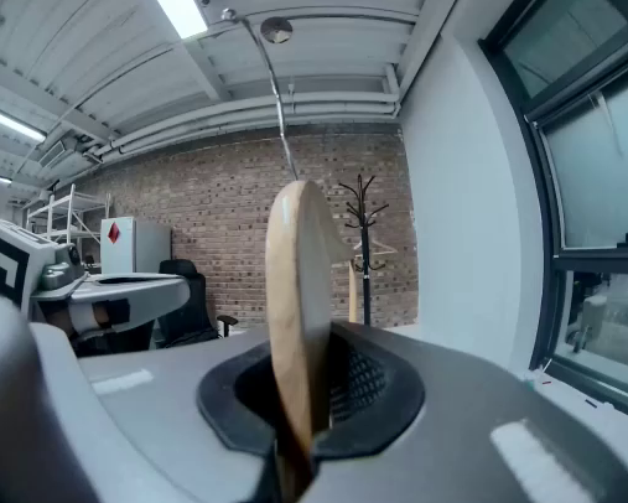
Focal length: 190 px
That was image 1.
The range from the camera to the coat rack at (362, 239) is 132 centimetres.
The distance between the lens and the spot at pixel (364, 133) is 167 centimetres.
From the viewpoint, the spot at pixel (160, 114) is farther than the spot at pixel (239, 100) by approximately 23 centimetres.
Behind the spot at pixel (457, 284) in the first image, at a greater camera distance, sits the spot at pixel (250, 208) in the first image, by 63 centimetres.
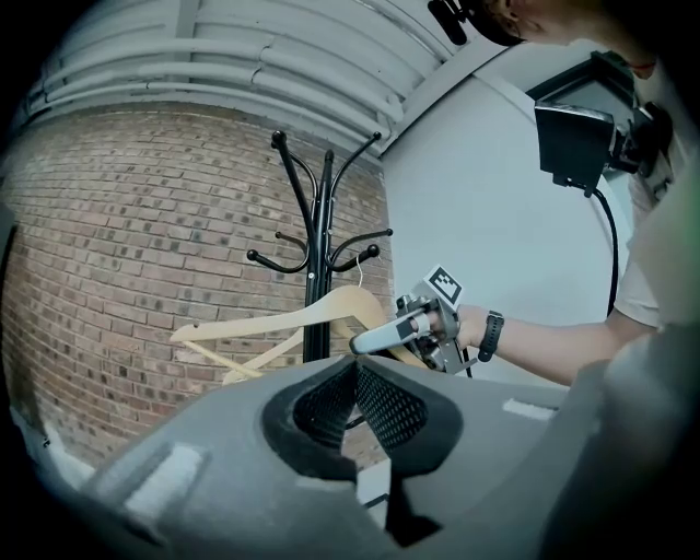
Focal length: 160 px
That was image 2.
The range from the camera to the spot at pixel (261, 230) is 66 centimetres.
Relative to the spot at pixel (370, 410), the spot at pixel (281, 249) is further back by 61 centimetres.
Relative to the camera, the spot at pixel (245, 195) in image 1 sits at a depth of 175 centimetres.
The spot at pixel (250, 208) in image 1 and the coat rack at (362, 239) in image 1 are 112 centimetres apart.
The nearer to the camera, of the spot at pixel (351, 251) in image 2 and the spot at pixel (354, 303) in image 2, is the spot at pixel (354, 303) in image 2.
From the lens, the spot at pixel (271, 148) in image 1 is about 172 centimetres away.
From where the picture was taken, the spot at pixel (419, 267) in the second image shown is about 85 centimetres away.
